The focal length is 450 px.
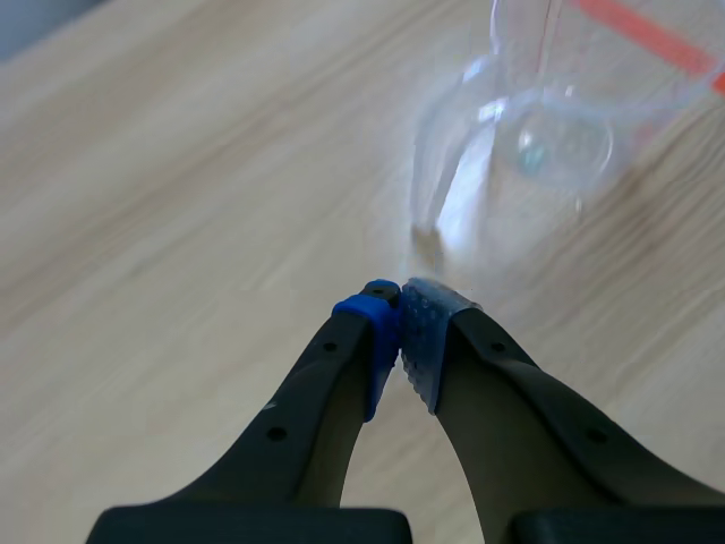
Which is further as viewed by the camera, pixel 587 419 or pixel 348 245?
pixel 348 245

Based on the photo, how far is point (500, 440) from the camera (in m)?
0.08

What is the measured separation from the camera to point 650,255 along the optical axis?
0.23 m

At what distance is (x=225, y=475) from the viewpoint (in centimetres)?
6.0

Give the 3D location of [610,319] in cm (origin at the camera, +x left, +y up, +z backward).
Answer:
(-12.0, -1.9, -21.7)

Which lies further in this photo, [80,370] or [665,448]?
[80,370]

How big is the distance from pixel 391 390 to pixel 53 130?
0.31m

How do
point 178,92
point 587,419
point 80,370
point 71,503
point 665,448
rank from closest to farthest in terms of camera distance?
point 587,419 < point 665,448 < point 71,503 < point 80,370 < point 178,92

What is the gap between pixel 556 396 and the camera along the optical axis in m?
0.07

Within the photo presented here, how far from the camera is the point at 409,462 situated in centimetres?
20.6

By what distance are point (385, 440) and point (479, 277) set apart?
0.314ft

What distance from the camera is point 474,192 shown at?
25.5cm

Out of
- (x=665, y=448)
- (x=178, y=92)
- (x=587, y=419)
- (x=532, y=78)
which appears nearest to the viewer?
(x=587, y=419)

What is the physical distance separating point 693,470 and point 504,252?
0.418ft

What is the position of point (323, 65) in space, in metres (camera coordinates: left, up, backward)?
(0.029, 0.151, -0.310)

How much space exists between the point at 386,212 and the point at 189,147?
14.5cm

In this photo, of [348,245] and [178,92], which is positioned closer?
[348,245]

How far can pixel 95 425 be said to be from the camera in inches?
9.20

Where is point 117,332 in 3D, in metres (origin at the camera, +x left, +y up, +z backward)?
(0.142, -0.030, -0.253)

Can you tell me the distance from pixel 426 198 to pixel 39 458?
0.824ft

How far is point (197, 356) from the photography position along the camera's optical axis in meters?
0.24

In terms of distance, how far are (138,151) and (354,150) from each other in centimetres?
15.1

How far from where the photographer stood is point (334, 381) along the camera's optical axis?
3.21 inches
